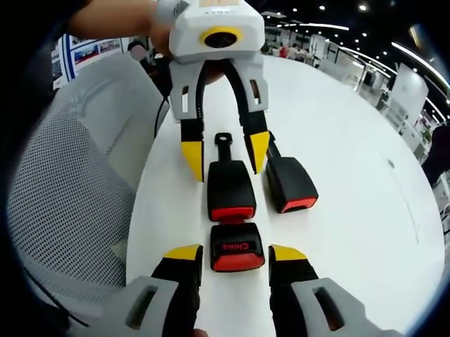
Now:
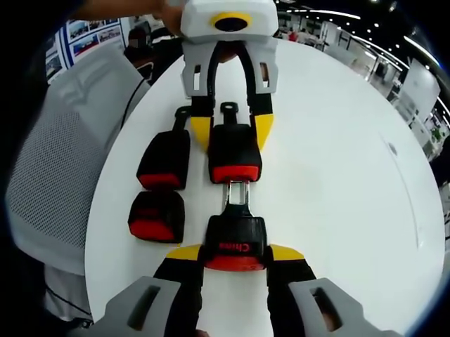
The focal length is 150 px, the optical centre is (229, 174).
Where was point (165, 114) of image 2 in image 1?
hidden
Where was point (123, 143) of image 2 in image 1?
[157, 169]
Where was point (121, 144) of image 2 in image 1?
[154, 170]
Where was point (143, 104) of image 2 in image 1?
[168, 126]
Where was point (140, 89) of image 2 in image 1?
[160, 109]
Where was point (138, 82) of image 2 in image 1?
[157, 101]
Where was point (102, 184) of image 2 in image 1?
[139, 216]
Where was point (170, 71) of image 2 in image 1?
hidden
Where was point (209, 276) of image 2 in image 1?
hidden
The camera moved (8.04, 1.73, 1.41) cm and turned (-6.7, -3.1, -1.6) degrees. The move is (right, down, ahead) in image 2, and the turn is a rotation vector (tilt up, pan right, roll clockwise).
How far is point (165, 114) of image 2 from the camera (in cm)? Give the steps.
In image 1: hidden, so can't triangulate
Depth ~ 23.4 cm
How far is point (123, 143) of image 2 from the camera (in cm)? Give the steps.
In image 1: (157, 169)
Lens distortion: too large to triangulate
Depth ~ 20.4 cm
